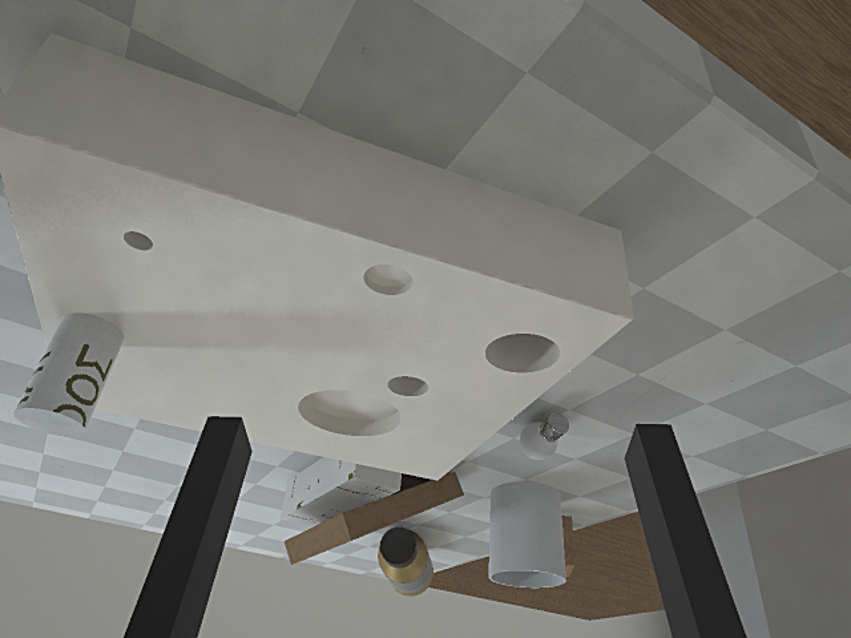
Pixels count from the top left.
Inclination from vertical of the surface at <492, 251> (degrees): 0
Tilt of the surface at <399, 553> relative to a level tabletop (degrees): 90
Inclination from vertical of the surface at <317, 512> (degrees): 90
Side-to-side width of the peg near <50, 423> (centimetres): 2.2
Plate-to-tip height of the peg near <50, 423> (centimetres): 3.7
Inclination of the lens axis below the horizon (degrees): 35
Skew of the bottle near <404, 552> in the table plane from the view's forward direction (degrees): 9
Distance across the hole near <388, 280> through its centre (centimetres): 1.5
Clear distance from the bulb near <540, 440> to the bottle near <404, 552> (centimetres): 20.1
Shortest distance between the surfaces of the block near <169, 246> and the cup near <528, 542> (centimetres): 11.0
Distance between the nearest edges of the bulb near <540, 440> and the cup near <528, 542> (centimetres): 8.3
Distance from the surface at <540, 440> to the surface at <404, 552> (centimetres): 22.7
